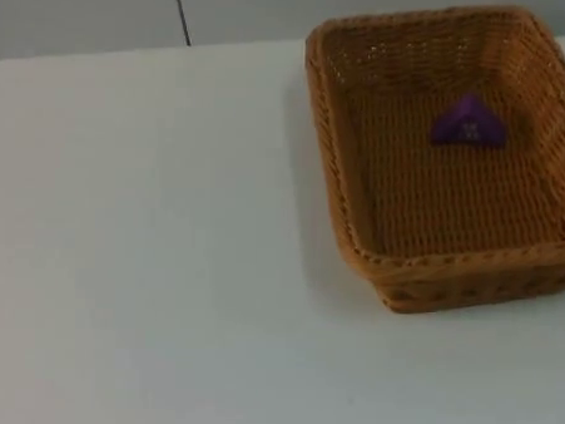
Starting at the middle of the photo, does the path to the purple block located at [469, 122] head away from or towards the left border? away from
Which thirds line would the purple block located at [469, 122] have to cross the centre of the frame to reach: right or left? left
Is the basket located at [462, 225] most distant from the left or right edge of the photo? left
